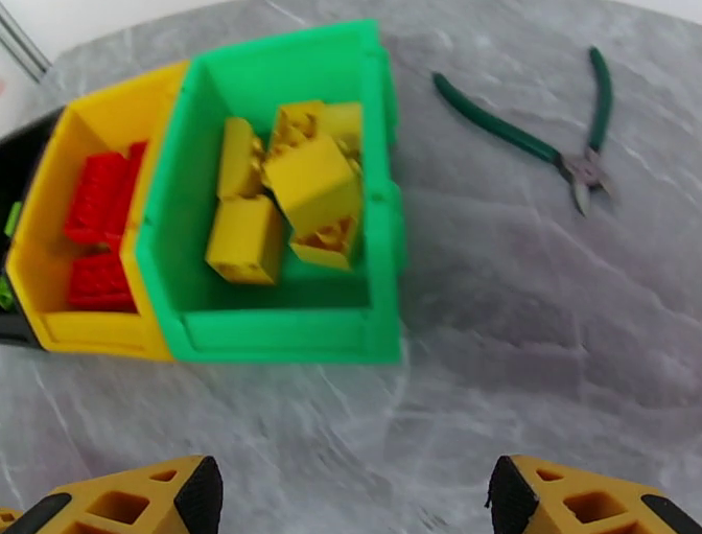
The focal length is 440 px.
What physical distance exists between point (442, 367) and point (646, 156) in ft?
0.645

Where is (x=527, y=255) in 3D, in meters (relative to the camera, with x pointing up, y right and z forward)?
(0.006, 0.098, 0.232)

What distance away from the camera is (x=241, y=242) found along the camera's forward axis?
23.2 cm

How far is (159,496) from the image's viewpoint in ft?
0.221

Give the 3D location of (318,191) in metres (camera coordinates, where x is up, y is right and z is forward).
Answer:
(0.035, -0.016, 0.207)

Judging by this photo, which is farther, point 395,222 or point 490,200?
point 490,200

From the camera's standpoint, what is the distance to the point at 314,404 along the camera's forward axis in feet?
0.742

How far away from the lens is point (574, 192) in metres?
0.232

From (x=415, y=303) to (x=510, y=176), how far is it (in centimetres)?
9.9

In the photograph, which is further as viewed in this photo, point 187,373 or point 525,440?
point 187,373

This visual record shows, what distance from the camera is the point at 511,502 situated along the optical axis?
0.080m

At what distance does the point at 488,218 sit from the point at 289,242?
0.117 metres

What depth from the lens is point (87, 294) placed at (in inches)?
10.20

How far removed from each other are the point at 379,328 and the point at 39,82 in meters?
0.694

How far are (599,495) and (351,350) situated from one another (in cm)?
14.0

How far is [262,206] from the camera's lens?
0.239m

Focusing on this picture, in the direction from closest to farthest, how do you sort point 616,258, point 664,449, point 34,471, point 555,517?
point 555,517 < point 664,449 < point 616,258 < point 34,471

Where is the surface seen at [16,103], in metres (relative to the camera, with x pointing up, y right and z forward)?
(0.256, -0.532, 0.497)

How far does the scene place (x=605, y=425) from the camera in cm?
18.7

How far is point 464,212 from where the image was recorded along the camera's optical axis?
0.250 metres

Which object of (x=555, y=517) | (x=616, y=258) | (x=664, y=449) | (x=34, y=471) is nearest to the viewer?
(x=555, y=517)

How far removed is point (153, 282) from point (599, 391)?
0.230 metres
